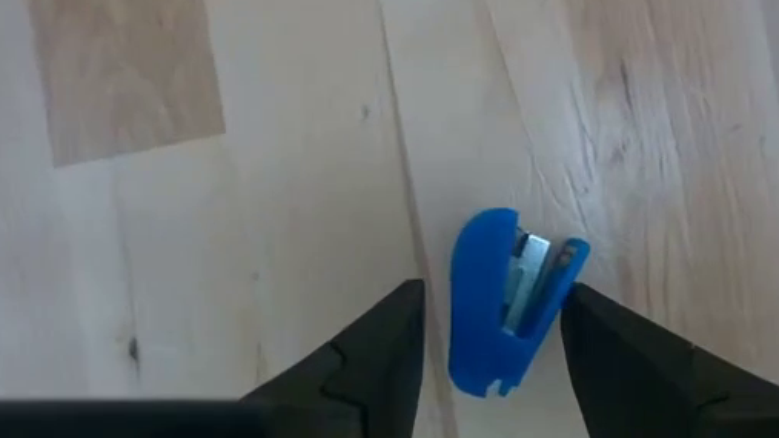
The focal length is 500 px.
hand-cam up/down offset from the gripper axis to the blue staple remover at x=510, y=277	Up: 0.007 m.
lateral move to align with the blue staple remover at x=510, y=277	Right: 0.003 m.
